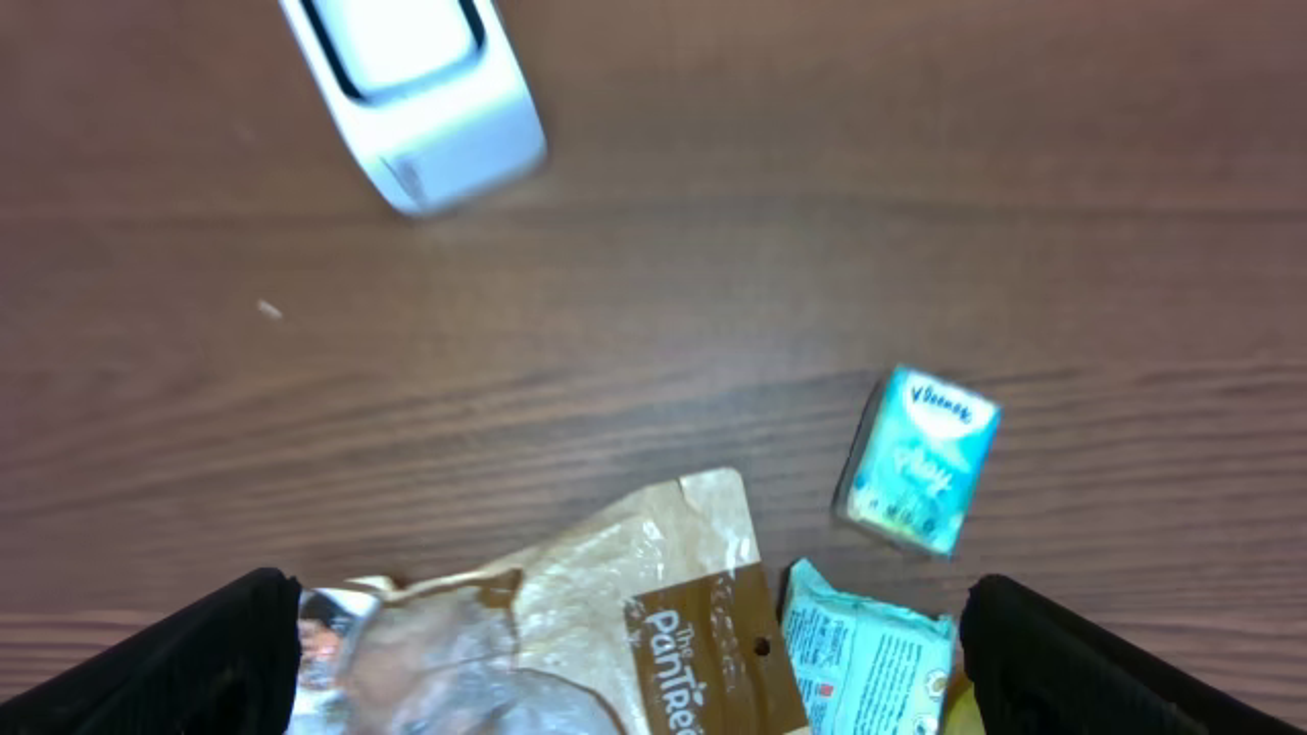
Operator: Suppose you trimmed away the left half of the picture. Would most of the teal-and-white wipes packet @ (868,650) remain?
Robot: yes
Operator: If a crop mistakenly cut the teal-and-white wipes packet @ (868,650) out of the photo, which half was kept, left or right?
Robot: left
